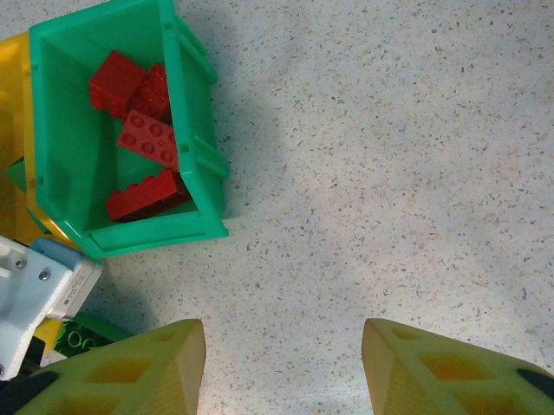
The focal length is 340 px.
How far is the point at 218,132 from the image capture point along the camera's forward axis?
11.88 inches

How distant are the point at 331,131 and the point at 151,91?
157 millimetres

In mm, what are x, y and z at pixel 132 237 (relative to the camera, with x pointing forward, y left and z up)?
(262, 112, -24)

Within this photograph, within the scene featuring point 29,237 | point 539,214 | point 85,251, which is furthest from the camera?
point 29,237

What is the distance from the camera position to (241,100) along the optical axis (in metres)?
0.30

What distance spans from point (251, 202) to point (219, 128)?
0.241 ft

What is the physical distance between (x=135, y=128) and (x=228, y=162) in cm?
7.9

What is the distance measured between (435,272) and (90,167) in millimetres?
286

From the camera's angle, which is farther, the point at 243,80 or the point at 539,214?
the point at 243,80

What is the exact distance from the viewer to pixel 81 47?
0.27 metres

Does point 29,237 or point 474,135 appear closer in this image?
point 474,135

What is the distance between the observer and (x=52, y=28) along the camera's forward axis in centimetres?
25.4

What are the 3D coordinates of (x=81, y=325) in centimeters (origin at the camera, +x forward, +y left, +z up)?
(28.4, 16.6, -10.0)

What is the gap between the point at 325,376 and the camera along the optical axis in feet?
0.84

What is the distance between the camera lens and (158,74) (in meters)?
0.29

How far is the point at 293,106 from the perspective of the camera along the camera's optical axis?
0.946ft

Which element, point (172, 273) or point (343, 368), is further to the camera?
point (172, 273)

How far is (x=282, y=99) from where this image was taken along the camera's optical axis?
0.956 ft

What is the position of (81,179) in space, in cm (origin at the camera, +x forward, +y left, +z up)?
(26.9, 15.6, 2.2)

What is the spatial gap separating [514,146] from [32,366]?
35.4cm

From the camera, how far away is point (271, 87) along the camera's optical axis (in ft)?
0.97

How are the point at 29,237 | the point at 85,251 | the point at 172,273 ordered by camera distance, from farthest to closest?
the point at 29,237, the point at 172,273, the point at 85,251

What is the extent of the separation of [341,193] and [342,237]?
35 mm
